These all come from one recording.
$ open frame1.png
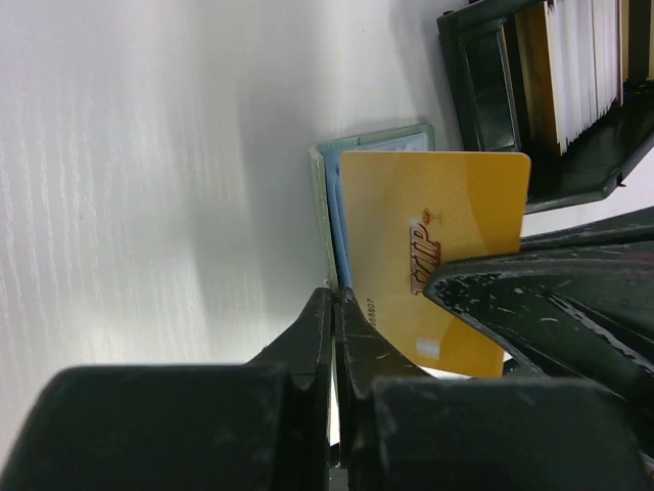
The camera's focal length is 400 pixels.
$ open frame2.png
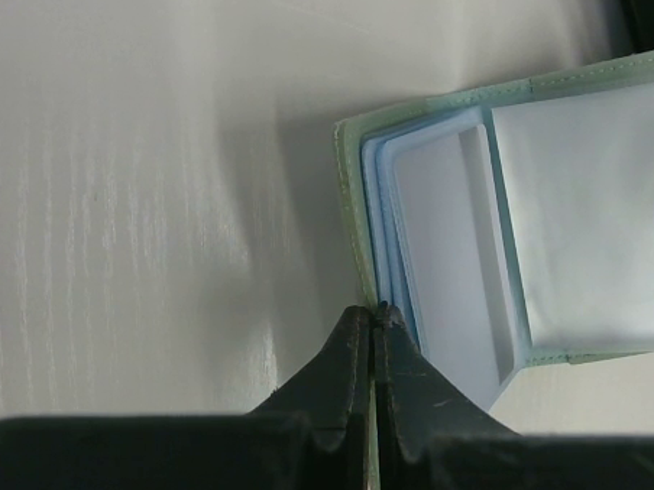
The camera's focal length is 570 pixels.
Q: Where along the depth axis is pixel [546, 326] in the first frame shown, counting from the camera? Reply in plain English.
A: The camera is 11.7cm from pixel [546, 326] in the first frame shown.
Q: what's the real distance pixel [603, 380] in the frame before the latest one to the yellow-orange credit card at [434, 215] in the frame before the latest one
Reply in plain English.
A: Close to 6.9cm.
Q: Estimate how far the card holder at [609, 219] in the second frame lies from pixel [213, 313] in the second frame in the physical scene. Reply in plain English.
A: I'd say 12.4cm.
